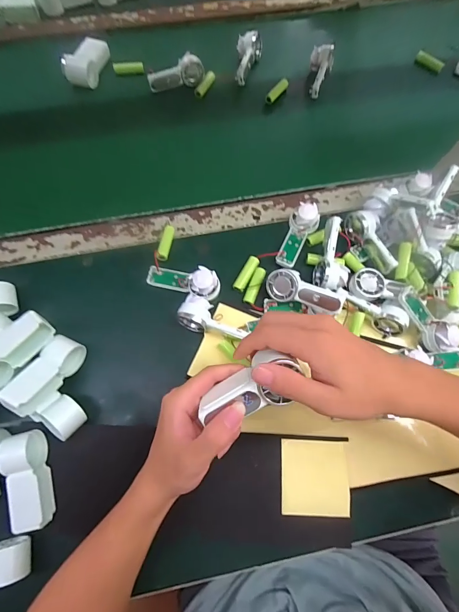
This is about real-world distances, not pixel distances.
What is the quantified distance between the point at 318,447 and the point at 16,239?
480mm

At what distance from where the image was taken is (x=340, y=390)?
25.3 centimetres

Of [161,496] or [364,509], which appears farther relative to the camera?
[364,509]

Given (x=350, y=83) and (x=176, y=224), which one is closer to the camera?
(x=176, y=224)

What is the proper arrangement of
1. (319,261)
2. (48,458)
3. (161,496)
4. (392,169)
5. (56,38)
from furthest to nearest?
1. (56,38)
2. (392,169)
3. (319,261)
4. (48,458)
5. (161,496)

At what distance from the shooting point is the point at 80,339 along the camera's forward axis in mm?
405

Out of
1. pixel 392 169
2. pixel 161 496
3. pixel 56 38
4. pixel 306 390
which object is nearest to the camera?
pixel 306 390

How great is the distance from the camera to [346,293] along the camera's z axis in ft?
1.363

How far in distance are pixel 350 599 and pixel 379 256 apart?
1.356 feet

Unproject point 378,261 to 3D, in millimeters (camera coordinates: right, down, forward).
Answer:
(197, -59, 436)

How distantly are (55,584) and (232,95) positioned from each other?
0.688m

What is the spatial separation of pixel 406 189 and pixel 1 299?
558 millimetres

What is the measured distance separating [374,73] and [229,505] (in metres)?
0.713

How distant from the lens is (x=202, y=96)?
21.76 inches

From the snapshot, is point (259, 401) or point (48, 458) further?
point (48, 458)

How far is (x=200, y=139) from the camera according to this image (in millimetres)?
581

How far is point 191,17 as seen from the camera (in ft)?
2.000

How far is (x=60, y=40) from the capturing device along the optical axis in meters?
0.578

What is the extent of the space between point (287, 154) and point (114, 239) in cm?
33.3

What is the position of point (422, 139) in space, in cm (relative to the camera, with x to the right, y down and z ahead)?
(29.5, -25.5, 50.5)

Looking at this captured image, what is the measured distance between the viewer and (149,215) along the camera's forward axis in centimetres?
48.1

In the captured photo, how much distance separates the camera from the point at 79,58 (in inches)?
20.74

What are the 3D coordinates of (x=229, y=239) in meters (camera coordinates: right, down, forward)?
(0.000, -0.093, 0.465)
